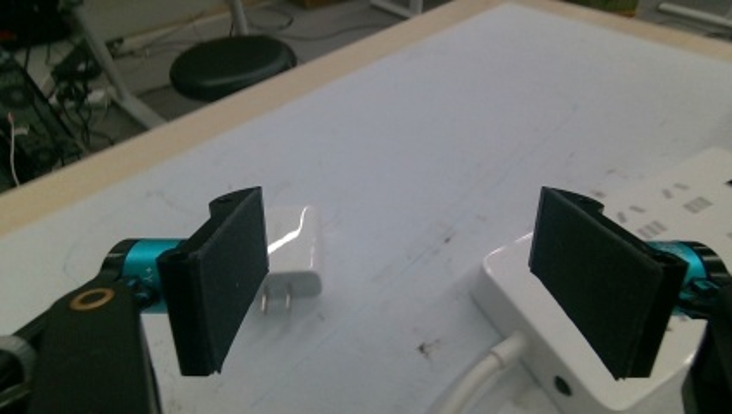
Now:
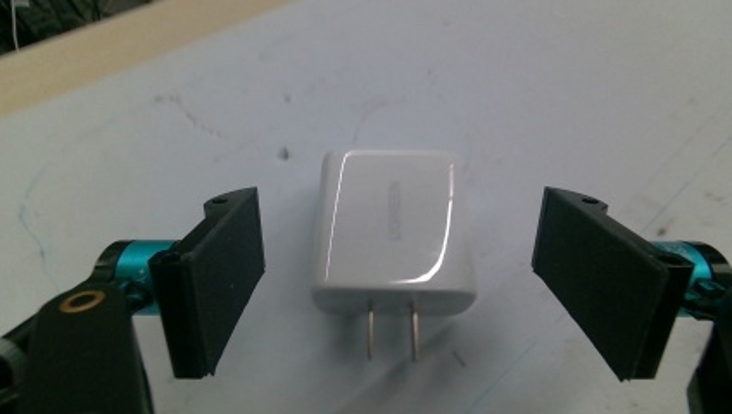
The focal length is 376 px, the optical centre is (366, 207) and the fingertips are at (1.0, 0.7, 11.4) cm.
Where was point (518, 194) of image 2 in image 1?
[365, 228]
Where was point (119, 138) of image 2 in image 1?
[125, 220]
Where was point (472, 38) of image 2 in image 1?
[346, 139]
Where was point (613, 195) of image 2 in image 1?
[420, 223]
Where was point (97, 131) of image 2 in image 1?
[110, 217]
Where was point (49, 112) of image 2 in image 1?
[78, 208]
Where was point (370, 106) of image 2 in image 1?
[281, 186]
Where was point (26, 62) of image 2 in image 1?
[61, 179]
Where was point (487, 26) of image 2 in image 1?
[357, 130]
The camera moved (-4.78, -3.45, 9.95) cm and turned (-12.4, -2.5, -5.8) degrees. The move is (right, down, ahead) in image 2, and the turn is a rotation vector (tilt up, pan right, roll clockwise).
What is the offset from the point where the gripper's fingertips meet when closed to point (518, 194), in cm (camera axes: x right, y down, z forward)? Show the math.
Same point in image 1: (365, 228)
Lens distortion: small
Corrected for the turn = (365, 228) rotated by (12.4, 2.5, 5.8) degrees = (384, 147)
Parallax in x = 384 - 518 = -134 px
Pixels from centre = 384 - 366 = 18 px
Depth = (focal length * move right - pixels from centre * move ahead) / parallax = (376 * (-4.78) - 18 * 9.95) / (-134) = (-1797.28 - 179.1) / (-134) = -1976.38 / (-134) = 14.7 cm
Right of the camera = (x - centre x) * depth / focal length = (518 - 366) * 14.7 / 376 = 5.9 cm
Down from the camera = (y - centre y) * depth / focal length = (194 - 207) * 14.7 / 376 = -0.5 cm
From the fingertips = (right, down, depth) - fingertips = (5.9, -0.5, 14.7) - (1.0, 0.7, 11.4) = (4.9, -1.2, 3.3) cm
Between the fingers? no
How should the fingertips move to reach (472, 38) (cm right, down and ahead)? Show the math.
Same point in image 1: (346, 139)
Lens distortion: small
Corrected for the turn = (346, 139) rotated by (12.4, 2.5, 5.8) degrees = (373, 49)
Parallax in x = 373 - 472 = -99 px
Pixels from centre = 373 - 366 = 7 px
Depth = (focal length * move right - pixels from centre * move ahead) / parallax = (376 * (-4.78) - 7 * 9.95) / (-99) = (-1797.28 - 69.65) / (-99) = -1866.93 / (-99) = 18.9 cm
Right of the camera = (x - centre x) * depth / focal length = (472 - 366) * 18.9 / 376 = 5.3 cm
Down from the camera = (y - centre y) * depth / focal length = (38 - 207) * 18.9 / 376 = -8.5 cm
From the fingertips = (right, down, depth) - fingertips = (5.3, -8.5, 18.9) - (1.0, 0.7, 11.4) = (4.3, -9.2, 7.5) cm
Between the fingers? no
